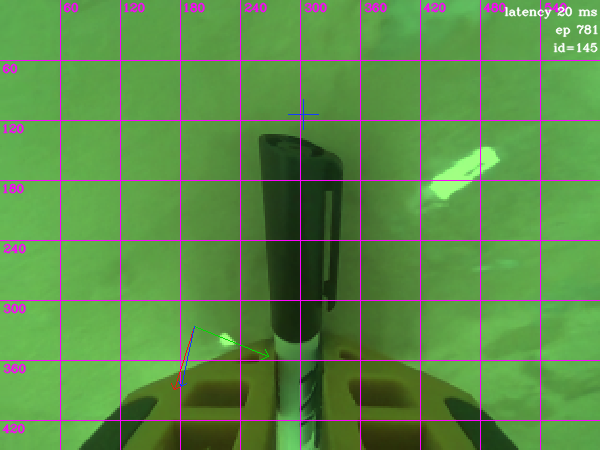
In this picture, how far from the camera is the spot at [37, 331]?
9.1 centimetres
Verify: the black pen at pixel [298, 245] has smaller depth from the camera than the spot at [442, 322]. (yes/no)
Yes
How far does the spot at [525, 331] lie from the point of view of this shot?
8.6 centimetres
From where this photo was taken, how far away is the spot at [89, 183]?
7.3 centimetres
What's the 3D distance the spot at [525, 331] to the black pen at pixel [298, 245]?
6.2 centimetres
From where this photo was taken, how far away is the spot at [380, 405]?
7.3 centimetres
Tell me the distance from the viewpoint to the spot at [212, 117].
6.7 centimetres
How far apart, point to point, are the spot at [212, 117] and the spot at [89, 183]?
2.9 centimetres
